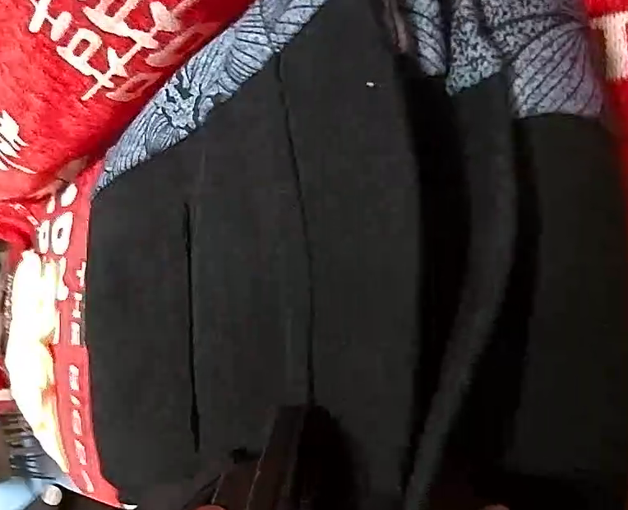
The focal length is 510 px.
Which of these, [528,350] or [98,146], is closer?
[528,350]

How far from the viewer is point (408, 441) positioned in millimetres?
101

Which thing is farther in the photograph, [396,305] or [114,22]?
[114,22]

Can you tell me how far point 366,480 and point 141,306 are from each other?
0.471 ft

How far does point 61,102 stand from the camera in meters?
0.42

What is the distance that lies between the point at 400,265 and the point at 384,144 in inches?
1.07

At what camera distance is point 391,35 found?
0.11 m

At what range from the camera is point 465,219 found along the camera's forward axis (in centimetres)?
10.7

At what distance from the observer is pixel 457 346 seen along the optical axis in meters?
0.10

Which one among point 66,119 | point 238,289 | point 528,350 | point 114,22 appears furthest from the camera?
point 66,119

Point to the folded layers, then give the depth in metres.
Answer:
(365,245), 0.115 metres

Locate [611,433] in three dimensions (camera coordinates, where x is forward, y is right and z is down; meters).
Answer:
(0.092, 0.065, 0.038)

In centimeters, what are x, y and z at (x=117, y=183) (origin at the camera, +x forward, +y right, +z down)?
(24.3, -10.0, -3.8)

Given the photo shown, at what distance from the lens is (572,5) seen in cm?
11.1

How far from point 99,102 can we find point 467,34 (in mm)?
372

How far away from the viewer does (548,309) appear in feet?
0.32

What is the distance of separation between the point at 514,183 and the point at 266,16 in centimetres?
9.1

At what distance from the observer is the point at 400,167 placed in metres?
0.11
